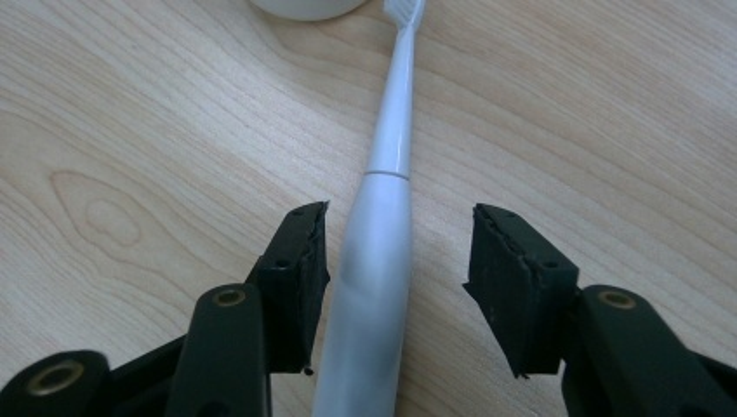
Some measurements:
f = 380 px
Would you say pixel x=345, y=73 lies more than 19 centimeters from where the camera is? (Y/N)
N.
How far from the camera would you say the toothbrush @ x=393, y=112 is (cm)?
13.6 centimeters.
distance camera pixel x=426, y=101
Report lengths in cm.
14.6 centimeters.
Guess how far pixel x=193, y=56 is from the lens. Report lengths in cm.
15.2 centimeters.
